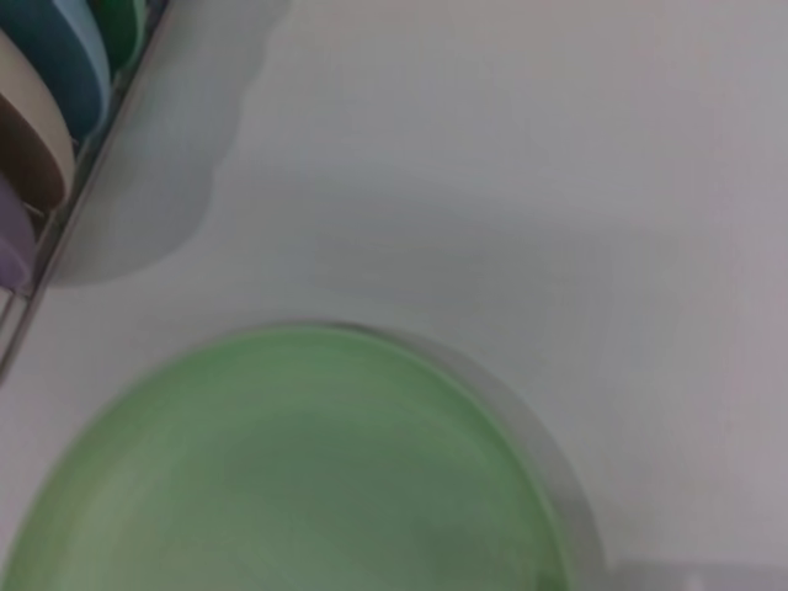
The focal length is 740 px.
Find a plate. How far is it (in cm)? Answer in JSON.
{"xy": [304, 458], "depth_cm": 27.0}
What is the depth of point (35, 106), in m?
0.261
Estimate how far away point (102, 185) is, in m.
0.346
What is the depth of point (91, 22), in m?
0.282
